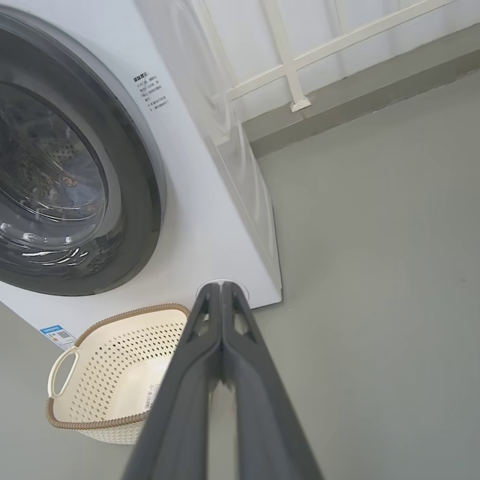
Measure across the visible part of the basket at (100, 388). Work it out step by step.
Physical span ≈ 22.5 cm
Edges: (82, 433), (134, 310)
Span in the image = sqrt((134 - 82)^2 + (433 - 310)^2) = 134 px
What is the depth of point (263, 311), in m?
0.651
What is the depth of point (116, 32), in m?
0.362
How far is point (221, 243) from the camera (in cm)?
54.4
